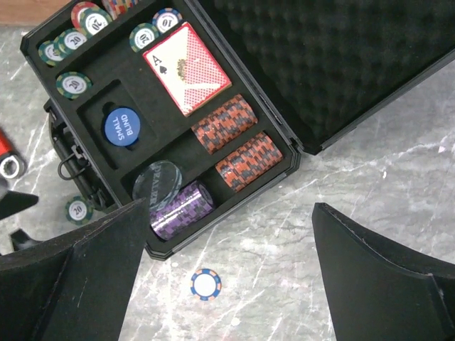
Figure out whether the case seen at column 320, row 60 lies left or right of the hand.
Right
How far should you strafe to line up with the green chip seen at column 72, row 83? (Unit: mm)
Left: 206 mm
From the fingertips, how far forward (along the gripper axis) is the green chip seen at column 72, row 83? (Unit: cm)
~24.6 cm
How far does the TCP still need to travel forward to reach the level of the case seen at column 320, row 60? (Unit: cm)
~19.2 cm
